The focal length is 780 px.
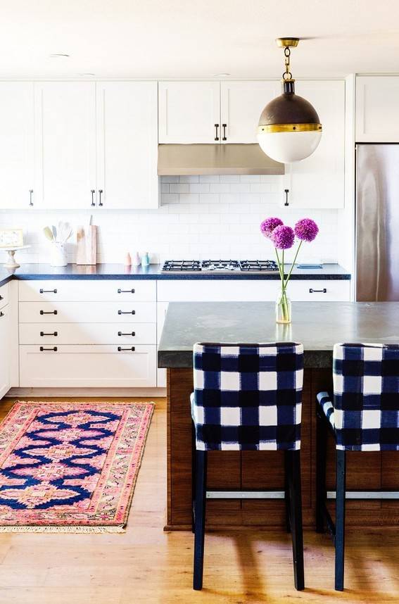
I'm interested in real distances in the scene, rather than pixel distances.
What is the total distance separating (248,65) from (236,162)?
0.79m

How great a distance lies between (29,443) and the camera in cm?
472

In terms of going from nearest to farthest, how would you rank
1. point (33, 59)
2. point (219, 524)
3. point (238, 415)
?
point (238, 415)
point (219, 524)
point (33, 59)

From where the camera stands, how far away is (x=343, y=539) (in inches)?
120

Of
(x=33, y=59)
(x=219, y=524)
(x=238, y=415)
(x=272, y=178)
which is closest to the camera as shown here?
(x=238, y=415)

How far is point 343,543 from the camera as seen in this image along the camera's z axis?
303cm

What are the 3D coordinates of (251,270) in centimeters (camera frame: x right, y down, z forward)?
(39, -23, 582)

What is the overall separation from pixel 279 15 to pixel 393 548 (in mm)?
2521

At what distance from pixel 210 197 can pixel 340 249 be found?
113 cm

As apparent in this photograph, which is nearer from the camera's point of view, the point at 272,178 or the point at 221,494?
the point at 221,494

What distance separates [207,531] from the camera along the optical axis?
353cm

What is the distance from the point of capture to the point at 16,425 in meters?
5.08

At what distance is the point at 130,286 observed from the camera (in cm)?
571

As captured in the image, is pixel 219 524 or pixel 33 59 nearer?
pixel 219 524

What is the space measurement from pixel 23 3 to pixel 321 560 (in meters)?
2.80

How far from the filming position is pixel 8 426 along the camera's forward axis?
199 inches

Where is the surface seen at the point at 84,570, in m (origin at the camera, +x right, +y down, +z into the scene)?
(-0.47, 1.09, 3.16)

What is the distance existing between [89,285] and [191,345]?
2.52 m

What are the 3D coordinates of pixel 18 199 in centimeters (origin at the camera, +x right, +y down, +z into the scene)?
(-139, -78, 594)

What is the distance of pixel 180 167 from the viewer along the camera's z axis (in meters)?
5.80

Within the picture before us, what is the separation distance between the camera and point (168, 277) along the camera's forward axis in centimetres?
569

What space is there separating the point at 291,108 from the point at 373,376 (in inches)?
52.6
